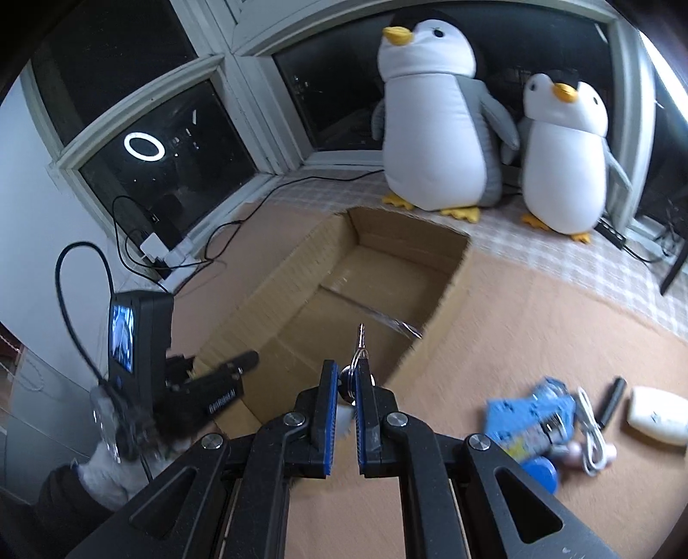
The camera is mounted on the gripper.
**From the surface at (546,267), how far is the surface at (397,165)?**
23.4 cm or so.

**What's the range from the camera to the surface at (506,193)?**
Roughly 33.6 cm.

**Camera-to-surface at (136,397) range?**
Approximately 12.6 cm.

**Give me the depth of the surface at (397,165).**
I'd estimate 32.8 cm.

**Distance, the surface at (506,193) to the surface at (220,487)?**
That's roughly 45.7 cm.

